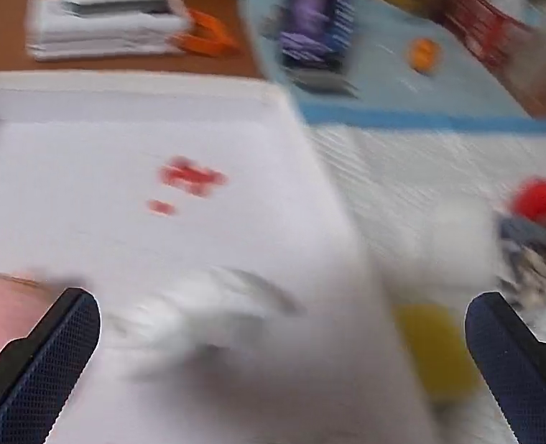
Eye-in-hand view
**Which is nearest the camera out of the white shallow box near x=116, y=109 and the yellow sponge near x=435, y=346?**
the yellow sponge

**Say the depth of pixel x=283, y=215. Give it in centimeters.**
30 centimeters

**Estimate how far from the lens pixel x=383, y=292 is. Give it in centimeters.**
28 centimeters

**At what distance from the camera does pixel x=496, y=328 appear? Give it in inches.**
4 inches

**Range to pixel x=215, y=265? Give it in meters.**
0.26 meters

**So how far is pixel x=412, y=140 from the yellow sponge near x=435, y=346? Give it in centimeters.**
24 centimeters

